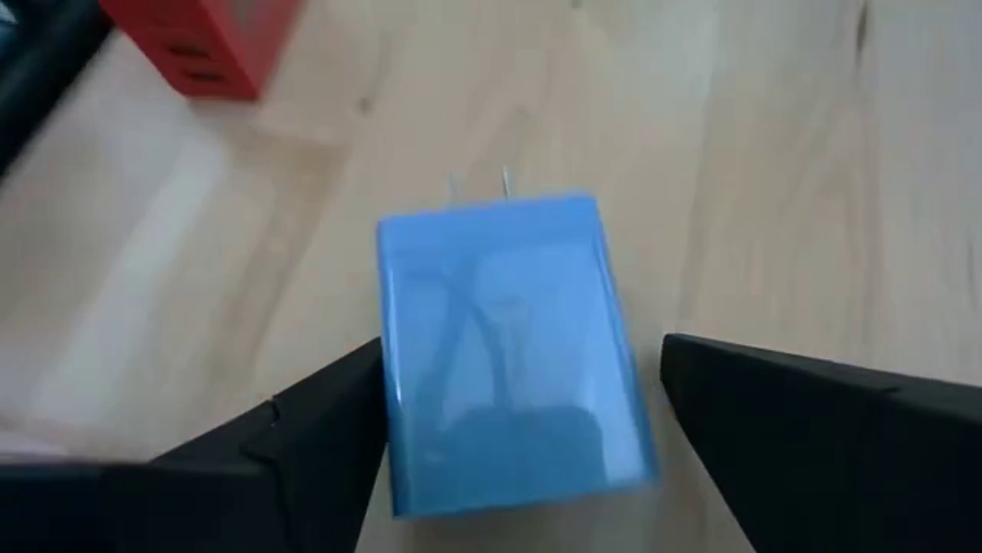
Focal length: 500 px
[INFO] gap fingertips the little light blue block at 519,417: 1.1 inches
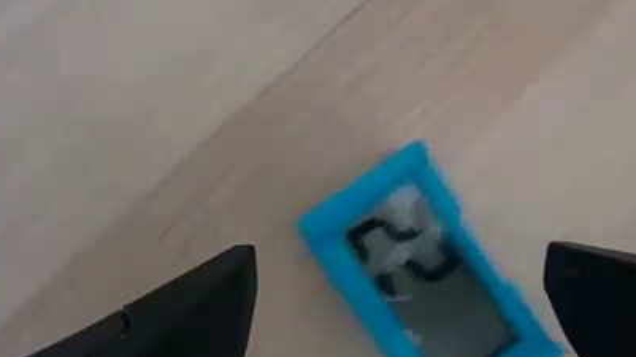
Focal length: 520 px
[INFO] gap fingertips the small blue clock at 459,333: 1.0 inches
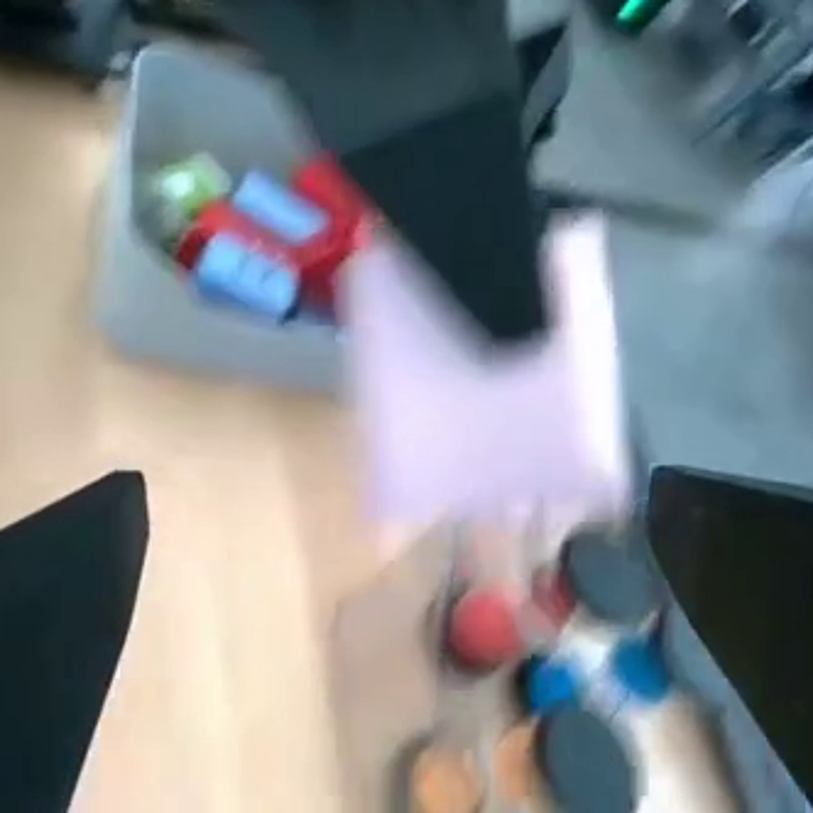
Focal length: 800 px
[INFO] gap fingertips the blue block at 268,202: 12.8 inches
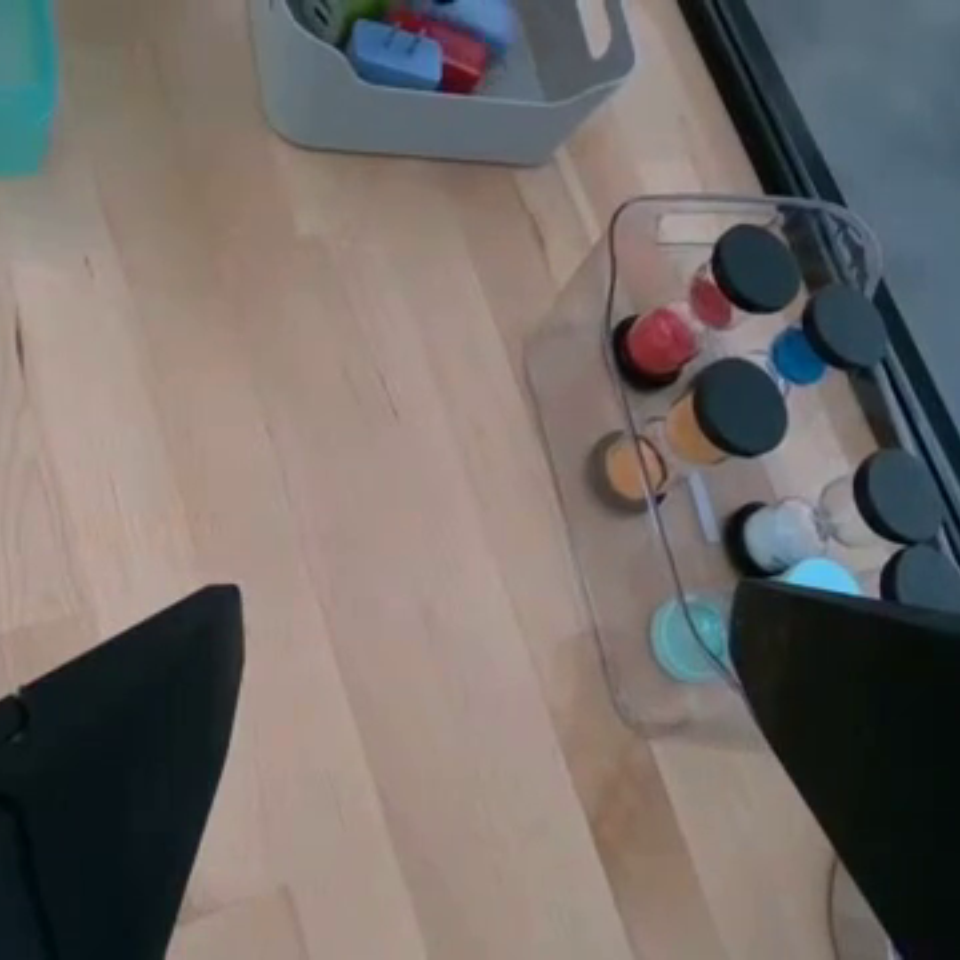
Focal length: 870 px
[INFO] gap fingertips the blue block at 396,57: 15.7 inches
